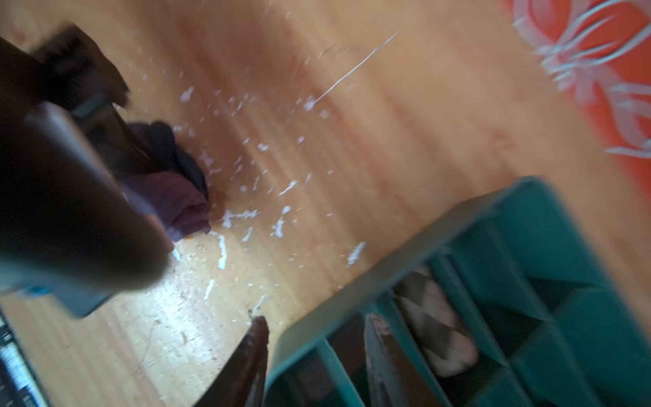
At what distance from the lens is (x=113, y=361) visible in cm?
20.7

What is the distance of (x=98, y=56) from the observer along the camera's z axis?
13.8cm

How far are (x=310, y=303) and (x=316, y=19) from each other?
341 millimetres

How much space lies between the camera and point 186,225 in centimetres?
19.7

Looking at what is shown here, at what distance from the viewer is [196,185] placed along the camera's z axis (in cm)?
22.9

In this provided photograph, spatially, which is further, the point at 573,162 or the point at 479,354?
the point at 573,162

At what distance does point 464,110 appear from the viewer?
32.7cm

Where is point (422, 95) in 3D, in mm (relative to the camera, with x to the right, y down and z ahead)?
(146, -133, 319)

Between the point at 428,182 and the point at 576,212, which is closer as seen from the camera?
the point at 428,182

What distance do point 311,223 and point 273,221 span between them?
0.043 meters

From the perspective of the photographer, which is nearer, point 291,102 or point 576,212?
point 291,102

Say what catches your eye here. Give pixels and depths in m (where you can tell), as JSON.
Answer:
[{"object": "green tray", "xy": [387, 260]}, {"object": "beige argyle sock", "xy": [436, 324], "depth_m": 0.205}]

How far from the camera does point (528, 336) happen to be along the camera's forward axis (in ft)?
0.693

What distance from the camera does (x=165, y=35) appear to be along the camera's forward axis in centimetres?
27.2

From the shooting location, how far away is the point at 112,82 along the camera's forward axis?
0.131 m

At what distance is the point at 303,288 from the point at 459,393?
0.159 m

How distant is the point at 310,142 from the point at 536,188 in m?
0.234

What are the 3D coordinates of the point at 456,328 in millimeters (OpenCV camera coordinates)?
(124, 110, 205)
